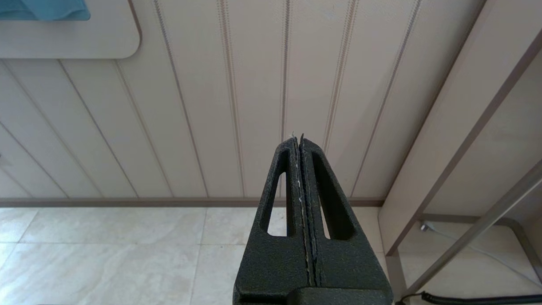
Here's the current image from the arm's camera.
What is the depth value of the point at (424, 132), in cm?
About 70cm.
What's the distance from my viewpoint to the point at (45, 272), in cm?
About 84cm.
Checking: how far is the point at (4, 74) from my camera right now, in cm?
About 63cm.
